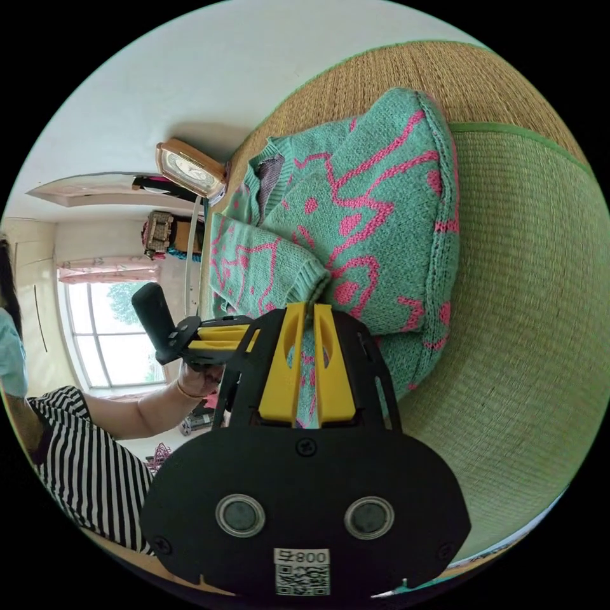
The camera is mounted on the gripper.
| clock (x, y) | (190, 168) |
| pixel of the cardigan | (375, 210) |
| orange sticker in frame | No |
